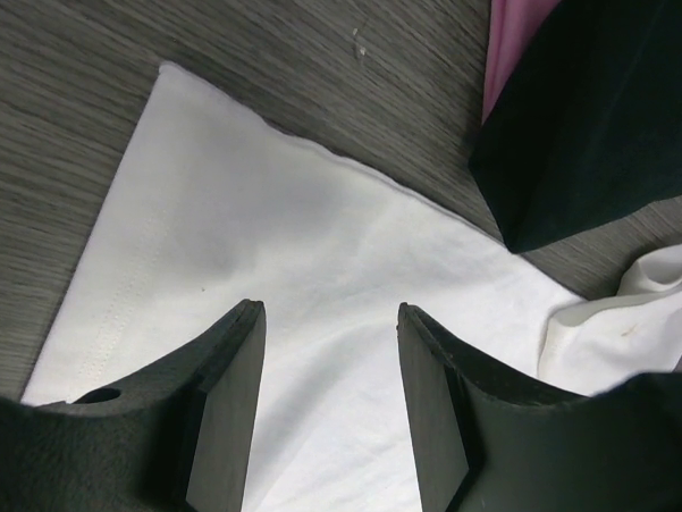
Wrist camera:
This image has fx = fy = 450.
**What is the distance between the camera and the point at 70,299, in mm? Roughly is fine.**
145

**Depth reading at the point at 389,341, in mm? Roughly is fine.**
218

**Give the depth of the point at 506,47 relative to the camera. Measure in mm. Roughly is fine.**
153

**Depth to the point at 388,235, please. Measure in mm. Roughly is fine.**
187

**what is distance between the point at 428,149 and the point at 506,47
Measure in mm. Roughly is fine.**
44

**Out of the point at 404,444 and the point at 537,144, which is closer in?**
point at 537,144

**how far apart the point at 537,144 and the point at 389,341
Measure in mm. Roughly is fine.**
114

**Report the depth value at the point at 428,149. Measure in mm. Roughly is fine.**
176

